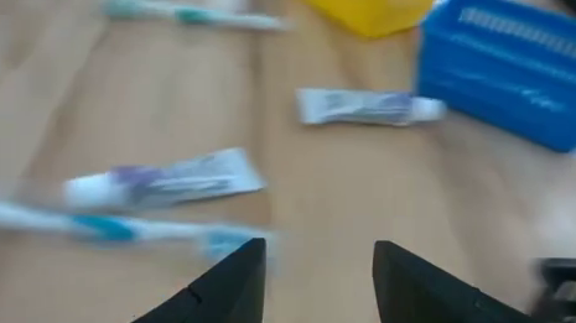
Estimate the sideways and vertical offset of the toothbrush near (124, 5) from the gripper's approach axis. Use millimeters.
Left 159mm, then up 79mm
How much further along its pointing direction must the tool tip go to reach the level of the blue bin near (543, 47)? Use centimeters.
26.6cm
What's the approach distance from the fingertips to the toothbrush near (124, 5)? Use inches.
11.5in
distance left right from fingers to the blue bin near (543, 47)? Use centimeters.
Right 20.5cm
